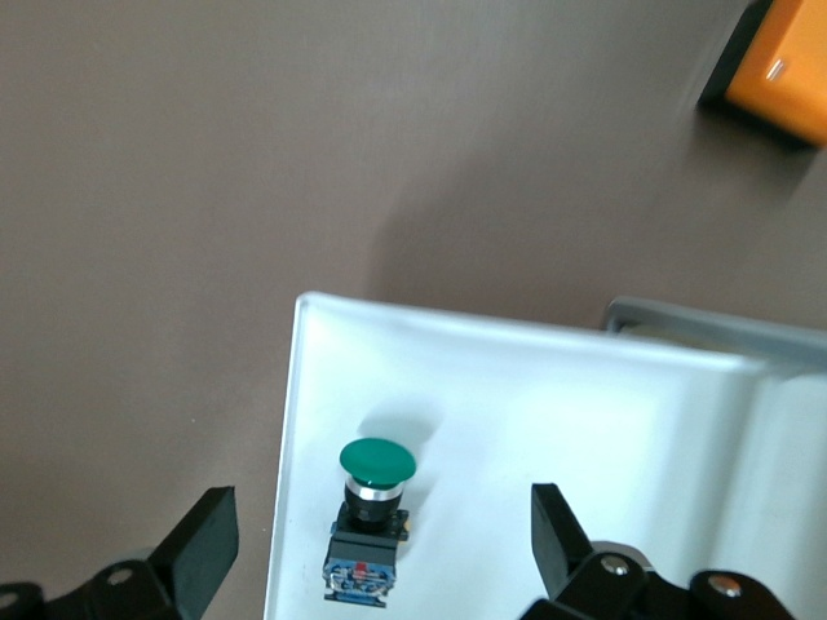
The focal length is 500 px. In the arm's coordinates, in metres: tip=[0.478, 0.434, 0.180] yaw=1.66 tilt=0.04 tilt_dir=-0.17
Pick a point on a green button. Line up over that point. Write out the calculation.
Green button: at (380, 464)
Going straight down, the gripper lands at: (395, 398)
Offset right in the image ≈ -0.007 m
Offset up in the image ≈ -0.026 m
Image right, in the arm's axes = (cos(yaw), sin(yaw)) = (cos(1.66), sin(1.66)) = (-0.089, 0.996)
Image up, in the arm's axes = (-sin(yaw), cos(yaw)) = (-0.996, -0.089)
Move = offset right × image right + offset up × image up = -0.007 × (-0.089, 0.996) + (-0.026) × (-0.996, -0.089) = (0.027, -0.005) m
Target = tip + move = (0.478, 0.434) + (0.027, -0.005) = (0.505, 0.429) m
Length of the move = √(0.027² + (-0.005)²) = 0.027 m
Lined up before the move (within 0.02 m)? 0.027 ≥ 0.02, so no
